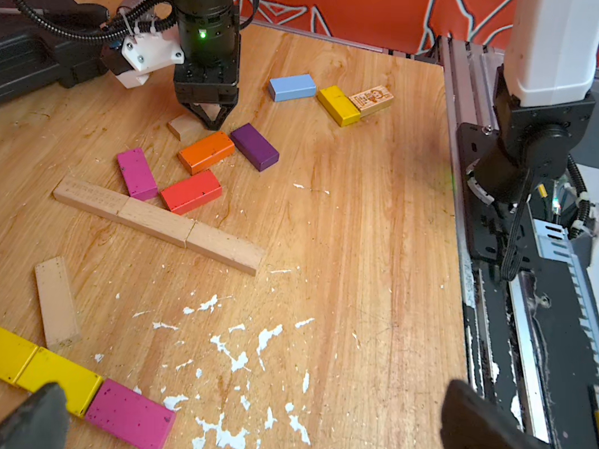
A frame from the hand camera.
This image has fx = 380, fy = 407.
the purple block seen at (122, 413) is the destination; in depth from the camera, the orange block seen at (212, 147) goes closer
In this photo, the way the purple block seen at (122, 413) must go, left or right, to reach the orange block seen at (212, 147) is right.
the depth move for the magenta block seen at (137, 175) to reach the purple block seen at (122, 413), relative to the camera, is closer
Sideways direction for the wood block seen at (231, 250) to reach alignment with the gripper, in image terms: right.
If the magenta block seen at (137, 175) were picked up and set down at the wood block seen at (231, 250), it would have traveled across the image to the right.
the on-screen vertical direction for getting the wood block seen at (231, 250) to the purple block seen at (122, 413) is down
